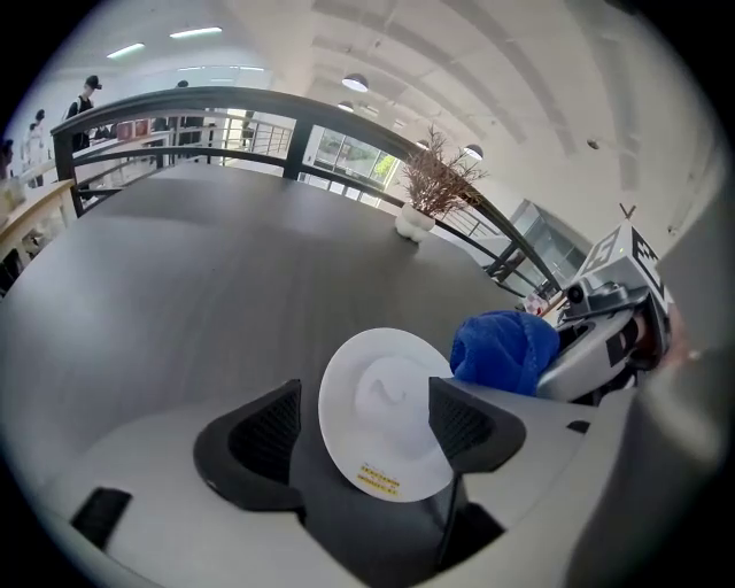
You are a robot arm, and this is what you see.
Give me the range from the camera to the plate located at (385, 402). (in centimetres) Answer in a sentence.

I'd estimate 15.2 centimetres.

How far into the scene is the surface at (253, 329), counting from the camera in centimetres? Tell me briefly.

Approximately 15.0 centimetres.

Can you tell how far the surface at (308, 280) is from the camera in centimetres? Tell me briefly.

Maybe 22.1 centimetres.

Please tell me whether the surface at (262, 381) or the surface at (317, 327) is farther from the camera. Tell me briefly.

the surface at (317, 327)

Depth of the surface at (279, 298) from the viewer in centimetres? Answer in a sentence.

The surface at (279, 298) sits about 18.5 centimetres away.

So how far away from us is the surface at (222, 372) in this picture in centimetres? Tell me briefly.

Depth: 11.4 centimetres.

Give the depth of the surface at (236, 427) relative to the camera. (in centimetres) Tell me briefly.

Maybe 4.0 centimetres.

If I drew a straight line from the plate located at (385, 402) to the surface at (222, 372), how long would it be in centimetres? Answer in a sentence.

That's roughly 14.9 centimetres.

